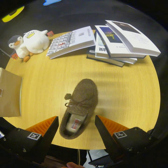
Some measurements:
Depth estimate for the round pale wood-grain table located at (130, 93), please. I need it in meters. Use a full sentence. In this image, the depth of the round pale wood-grain table located at (130, 93) is roughly 0.261 meters.
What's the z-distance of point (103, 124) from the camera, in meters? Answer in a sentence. The distance from the camera to point (103, 124) comes out to 0.108 meters.
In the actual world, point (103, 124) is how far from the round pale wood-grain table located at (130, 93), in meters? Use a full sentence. The distance of point (103, 124) from the round pale wood-grain table located at (130, 93) is about 0.219 meters.
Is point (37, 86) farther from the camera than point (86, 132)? Yes.
